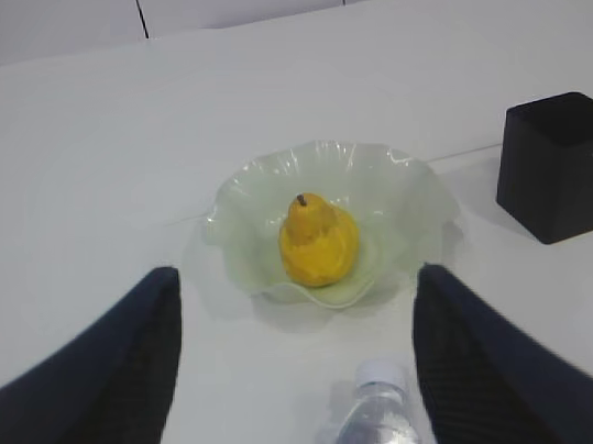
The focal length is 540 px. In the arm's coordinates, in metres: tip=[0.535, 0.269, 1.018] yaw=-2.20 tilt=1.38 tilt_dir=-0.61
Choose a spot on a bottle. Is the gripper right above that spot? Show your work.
Bottle: at (377, 421)
Spot straight below the gripper: below the picture
Offset right in the picture ≈ 0.035 m
Offset up in the picture ≈ 0.103 m
Picture right, in the arm's axes = (cos(yaw), sin(yaw)) = (cos(-2.20), sin(-2.20)) = (-0.589, -0.808)
Picture up, in the arm's axes = (-sin(yaw), cos(yaw)) = (0.808, -0.589)
Move = offset right * picture right + offset up * picture up = 0.035 * (-0.589, -0.808) + 0.103 * (0.808, -0.589) = (0.063, -0.089) m
Goal = tip + move = (0.535, 0.269) + (0.063, -0.089) = (0.598, 0.180) m
Length of the move = sqrt(0.063^2 + (-0.089)^2) = 0.109 m
Lined up (within 0.02 m)? 0.109 >= 0.02, so no
